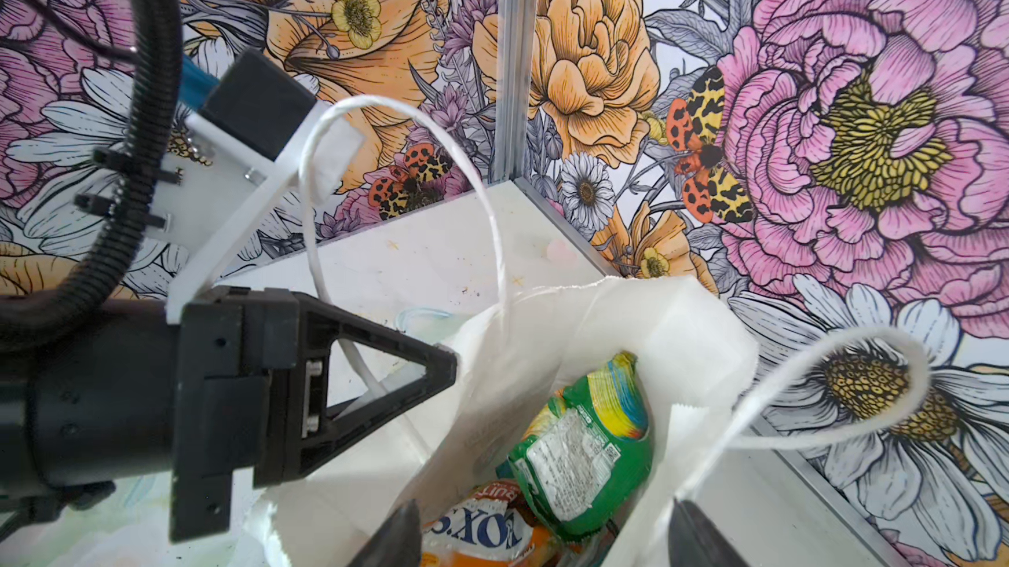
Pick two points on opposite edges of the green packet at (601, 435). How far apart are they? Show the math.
Real span ≈ 11.0 cm
Edges: (533, 510), (640, 393)
Span in pixels = √((640 − 533)² + (510 − 393)²) = 159 px
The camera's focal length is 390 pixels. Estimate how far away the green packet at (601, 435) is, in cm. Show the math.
Depth = focal length × real span / span in pixels = 390 × 11.0 / 159 = 27.0 cm
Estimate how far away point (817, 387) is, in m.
0.438
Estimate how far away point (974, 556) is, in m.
0.374
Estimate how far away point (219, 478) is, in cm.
11.4
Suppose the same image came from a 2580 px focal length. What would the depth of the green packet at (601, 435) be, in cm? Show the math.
Depth = focal length × real span / span in pixels = 2580 × 11.0 / 159 = 178.5 cm
